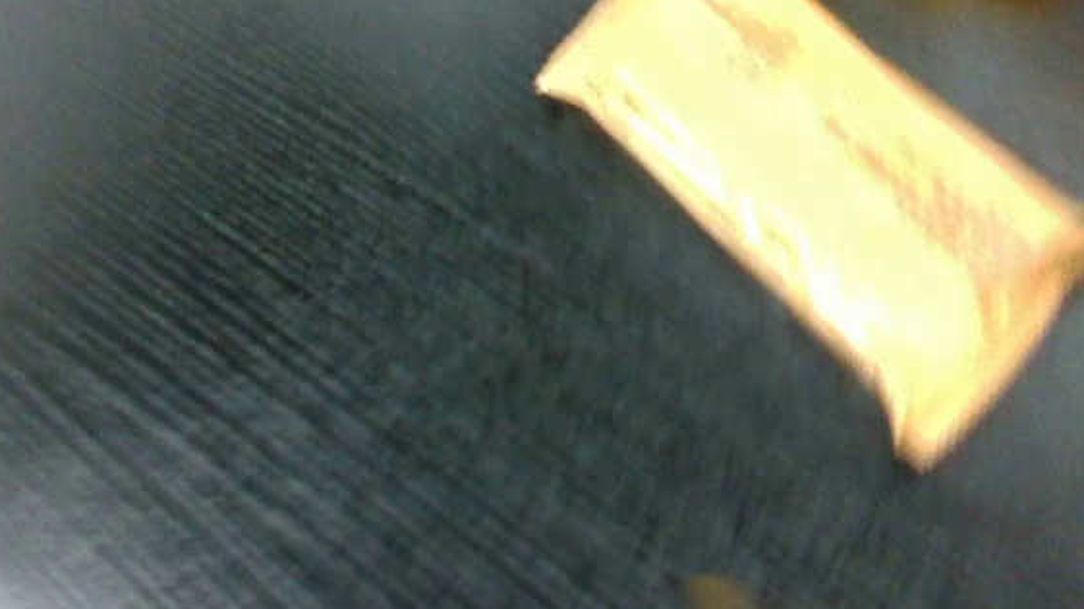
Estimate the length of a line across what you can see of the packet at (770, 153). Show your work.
Actual size ≈ 13.7 cm
Edges: (593, 10), (1025, 358)
Size in pixels = √((1025 - 593)² + (358 - 10)²) = 555 px
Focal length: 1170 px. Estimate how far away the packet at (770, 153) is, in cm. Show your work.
Depth = focal length · actual size / size in pixels = 1170 · 13.7 / 555 = 28.9 cm
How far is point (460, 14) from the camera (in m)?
0.33
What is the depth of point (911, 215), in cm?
27.8
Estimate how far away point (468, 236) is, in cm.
31.1
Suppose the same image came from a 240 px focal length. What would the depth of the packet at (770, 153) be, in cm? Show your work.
Depth = focal length · actual size / size in pixels = 240 · 13.7 / 555 = 5.9 cm
